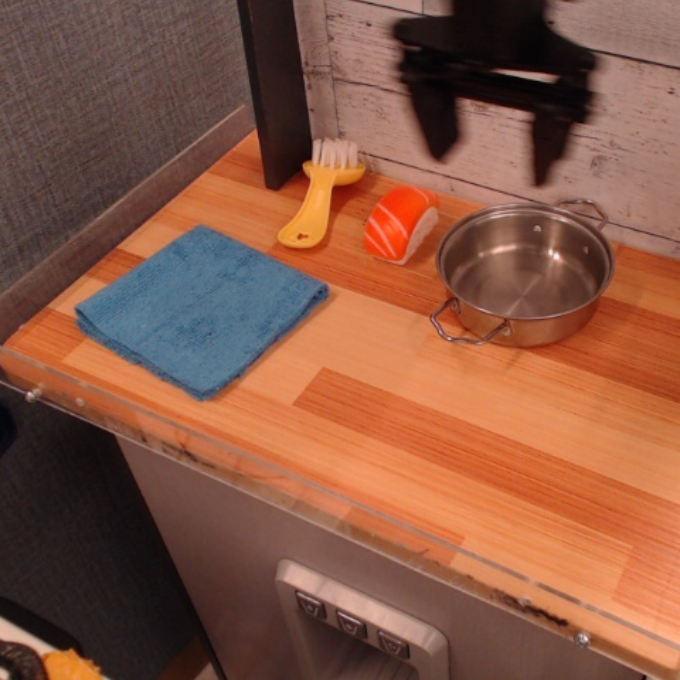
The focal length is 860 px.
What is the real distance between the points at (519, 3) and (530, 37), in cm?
2.1
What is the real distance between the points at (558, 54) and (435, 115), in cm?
7.2
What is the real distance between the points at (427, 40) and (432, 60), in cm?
1.7
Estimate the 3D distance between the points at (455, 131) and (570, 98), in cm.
8.0
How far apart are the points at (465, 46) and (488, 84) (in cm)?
2.5
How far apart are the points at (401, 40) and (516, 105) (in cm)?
6.1
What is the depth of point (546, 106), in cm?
38.1
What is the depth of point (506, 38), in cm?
36.7
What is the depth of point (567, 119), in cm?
39.2
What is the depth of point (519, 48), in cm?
38.1
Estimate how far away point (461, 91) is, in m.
0.409
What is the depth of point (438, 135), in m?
0.430
